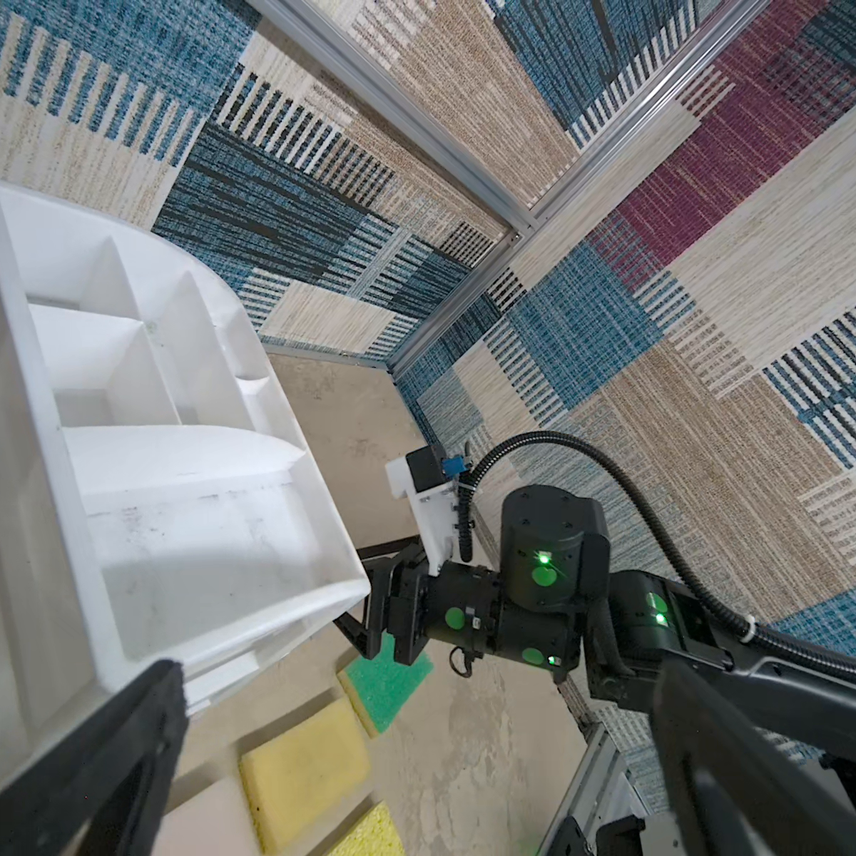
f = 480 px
<question>What is the maximum extent of the sponge at x=307, y=768?
a. 19.2 cm b. 11.5 cm</question>
<answer>b.</answer>
